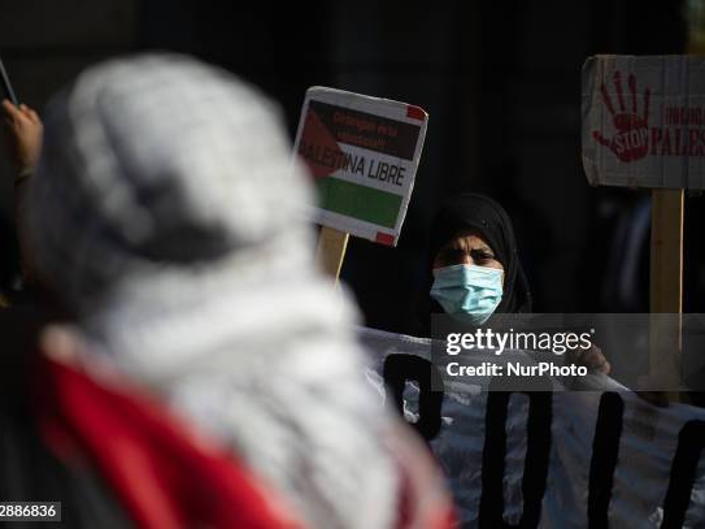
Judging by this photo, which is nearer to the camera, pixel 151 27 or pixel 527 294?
pixel 527 294

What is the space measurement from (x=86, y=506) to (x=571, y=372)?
14.0 ft

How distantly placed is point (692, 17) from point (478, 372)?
15726 mm

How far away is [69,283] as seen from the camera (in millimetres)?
2647

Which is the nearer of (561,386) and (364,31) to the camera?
(561,386)

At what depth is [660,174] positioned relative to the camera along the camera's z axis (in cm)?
703

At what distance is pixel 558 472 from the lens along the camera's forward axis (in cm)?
685

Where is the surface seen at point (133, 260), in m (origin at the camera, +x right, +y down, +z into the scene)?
(-0.21, 0.00, 2.55)

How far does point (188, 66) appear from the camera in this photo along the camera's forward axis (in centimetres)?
280

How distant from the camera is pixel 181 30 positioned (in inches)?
663

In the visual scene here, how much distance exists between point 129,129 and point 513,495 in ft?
14.3

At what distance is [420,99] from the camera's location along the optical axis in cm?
1884

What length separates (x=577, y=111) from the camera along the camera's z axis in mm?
19949

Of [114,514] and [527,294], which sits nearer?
[114,514]

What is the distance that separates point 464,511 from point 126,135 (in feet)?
14.3

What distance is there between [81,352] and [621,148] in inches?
184

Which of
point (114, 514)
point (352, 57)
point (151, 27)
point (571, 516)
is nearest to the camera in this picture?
point (114, 514)

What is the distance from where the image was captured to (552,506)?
22.3 ft

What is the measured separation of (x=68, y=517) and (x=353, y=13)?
16546 mm

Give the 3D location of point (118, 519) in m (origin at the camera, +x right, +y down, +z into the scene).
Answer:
(-0.21, 0.23, 2.49)

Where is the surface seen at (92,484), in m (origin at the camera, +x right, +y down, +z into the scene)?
(-0.24, 0.20, 2.50)

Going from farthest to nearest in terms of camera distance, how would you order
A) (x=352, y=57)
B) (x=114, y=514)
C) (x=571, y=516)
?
(x=352, y=57)
(x=571, y=516)
(x=114, y=514)

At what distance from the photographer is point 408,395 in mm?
6961
